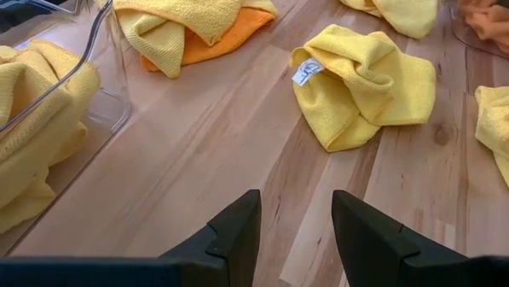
Camera distance of the orange cloth seen at (252, 18), in metres? Answer in a sentence.
Answer: The orange cloth seen at (252, 18) sits about 0.346 metres away.
State whether the orange cloth seen at (252, 18) appears left or right of the gripper. Tell me briefly.
Answer: The orange cloth seen at (252, 18)? left.
For alignment with the yellow towel seen at (370, 92), would you move the gripper left or right? Answer in a sentence.
Answer: That's right.
From the end effector's own viewpoint, up or down to point at the orange cloth seen at (252, 18)? Tell me briefly.
Answer: In the picture, up.
How far ahead of the fingertips, in the direction they point, is the yellow towel seen at (370, 92), in metres? Tell me briefly.
Answer: Something like 0.179 metres.
